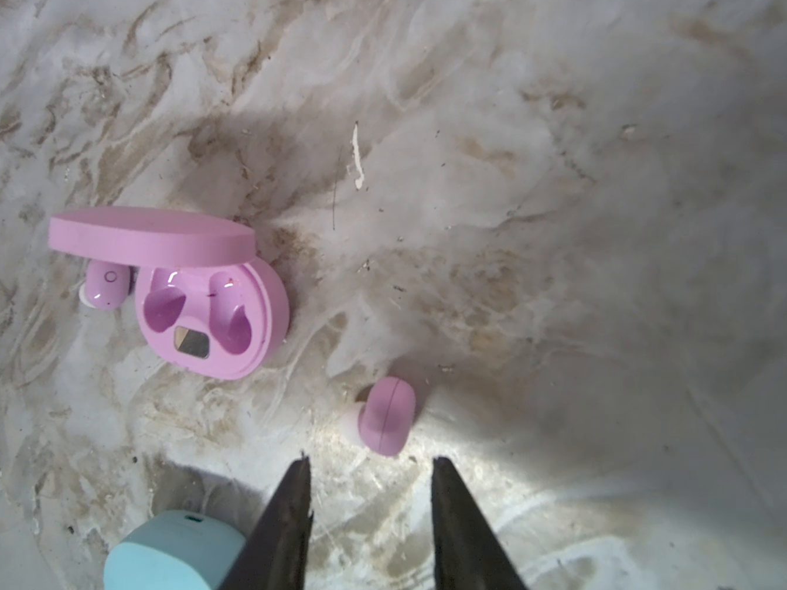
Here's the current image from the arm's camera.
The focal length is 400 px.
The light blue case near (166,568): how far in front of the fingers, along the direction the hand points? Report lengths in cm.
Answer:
1.5 cm
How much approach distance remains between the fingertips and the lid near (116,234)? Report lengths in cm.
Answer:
2.5 cm
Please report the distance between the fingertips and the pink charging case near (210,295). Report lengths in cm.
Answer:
7.4 cm
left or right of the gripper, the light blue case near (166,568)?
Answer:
left
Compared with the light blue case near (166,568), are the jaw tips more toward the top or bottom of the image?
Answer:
top
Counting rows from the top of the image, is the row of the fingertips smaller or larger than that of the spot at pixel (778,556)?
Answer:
smaller
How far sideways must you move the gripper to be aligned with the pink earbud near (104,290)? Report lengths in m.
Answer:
left: 0.104 m
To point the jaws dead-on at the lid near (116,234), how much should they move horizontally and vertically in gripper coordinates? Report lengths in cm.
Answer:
left: 5.9 cm, then up: 5.0 cm
